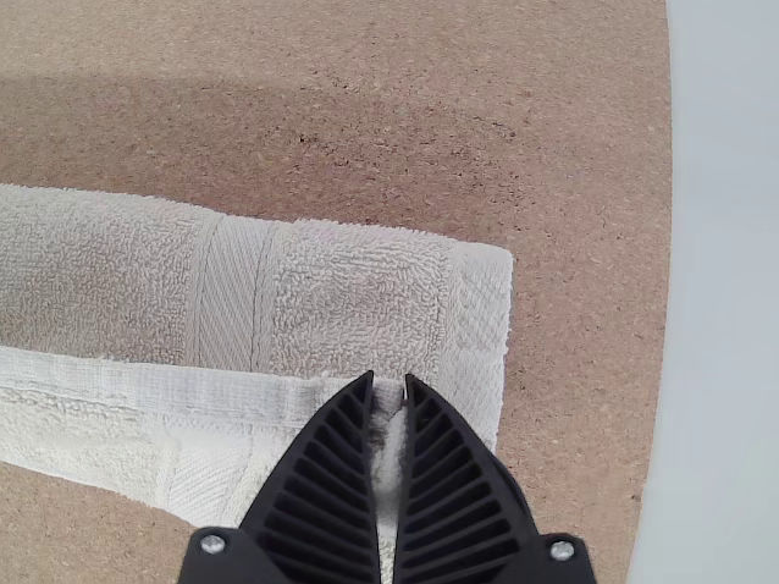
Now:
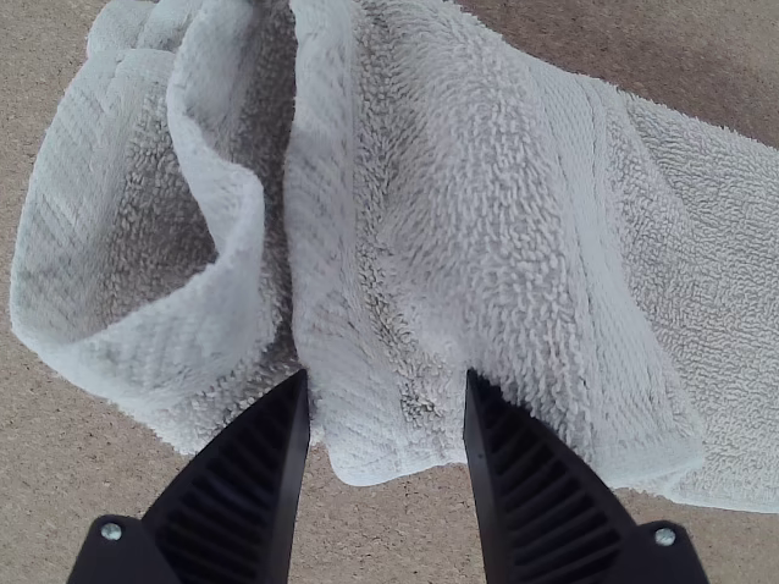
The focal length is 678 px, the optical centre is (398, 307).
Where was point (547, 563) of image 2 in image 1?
on the gripper
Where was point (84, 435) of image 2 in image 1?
out of view
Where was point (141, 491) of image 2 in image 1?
out of view
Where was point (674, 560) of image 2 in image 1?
on the gripper
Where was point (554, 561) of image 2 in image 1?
on the gripper
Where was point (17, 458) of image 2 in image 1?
out of view
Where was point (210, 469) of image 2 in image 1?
on the gripper
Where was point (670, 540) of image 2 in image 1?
on the gripper
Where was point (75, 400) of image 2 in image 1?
out of view
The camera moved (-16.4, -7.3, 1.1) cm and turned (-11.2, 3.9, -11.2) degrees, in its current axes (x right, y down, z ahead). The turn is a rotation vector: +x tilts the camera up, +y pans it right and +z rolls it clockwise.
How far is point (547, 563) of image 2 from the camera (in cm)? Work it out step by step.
Same point in image 1: it moves with the camera, so can't triangulate
Depth by eye ~ 8.9 cm
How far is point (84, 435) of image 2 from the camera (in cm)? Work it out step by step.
Same point in image 1: out of view, so can't triangulate
Depth by eye ~ 15.9 cm
